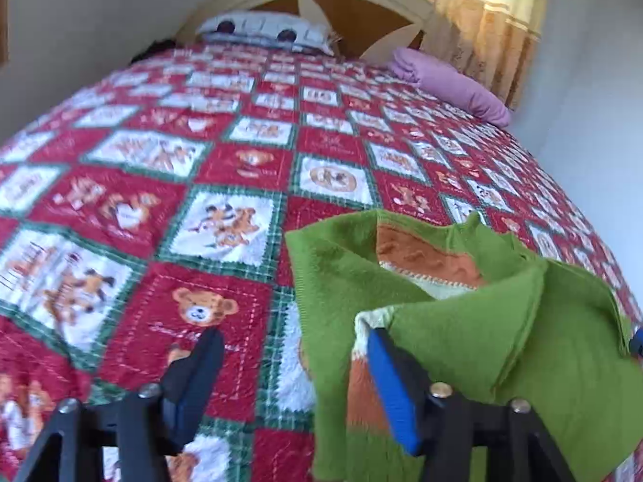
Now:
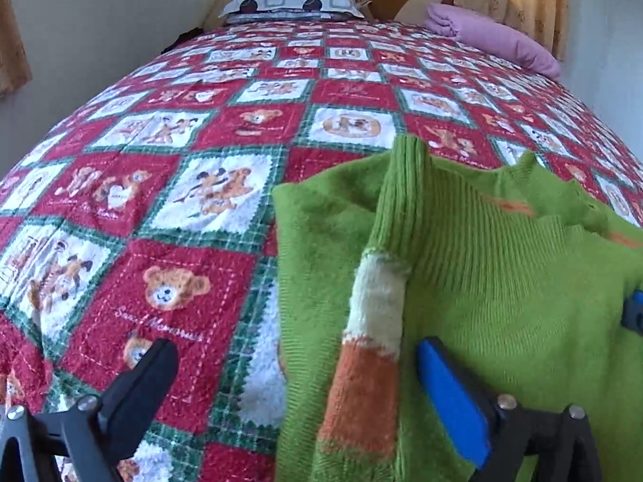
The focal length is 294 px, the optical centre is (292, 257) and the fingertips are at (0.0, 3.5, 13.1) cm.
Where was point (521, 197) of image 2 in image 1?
[466, 249]
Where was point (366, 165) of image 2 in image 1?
[355, 220]
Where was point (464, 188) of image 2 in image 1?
[422, 241]
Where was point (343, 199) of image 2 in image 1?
[341, 246]
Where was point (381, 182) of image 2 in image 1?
[366, 235]
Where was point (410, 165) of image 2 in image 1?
[386, 223]
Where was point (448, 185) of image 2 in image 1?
[410, 239]
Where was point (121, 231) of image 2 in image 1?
[140, 252]
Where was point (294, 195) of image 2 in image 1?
[307, 241]
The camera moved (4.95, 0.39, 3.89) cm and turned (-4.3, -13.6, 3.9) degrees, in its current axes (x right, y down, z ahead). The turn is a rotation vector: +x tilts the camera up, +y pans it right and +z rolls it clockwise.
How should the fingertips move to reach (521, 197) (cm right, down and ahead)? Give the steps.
In image 1: (466, 249)
Lens distortion: too large to triangulate
Depth by eye ≈ 15.2 cm
Right of the camera ≈ 15.7 cm
Down from the camera ≈ -4.1 cm
From the fingertips = (right, down, depth) - fingertips = (15.7, -4.1, 15.2) - (0.0, 3.5, 13.1) = (15.7, -7.6, 2.1) cm
Between the fingers? no
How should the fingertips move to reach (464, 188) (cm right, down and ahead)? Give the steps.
In image 1: (422, 241)
Lens distortion: too large to triangulate
Depth by eye ≈ 14.7 cm
Right of the camera ≈ 10.1 cm
Down from the camera ≈ -4.0 cm
From the fingertips = (right, down, depth) - fingertips = (10.1, -4.0, 14.7) - (0.0, 3.5, 13.1) = (10.1, -7.5, 1.6) cm
Between the fingers? no
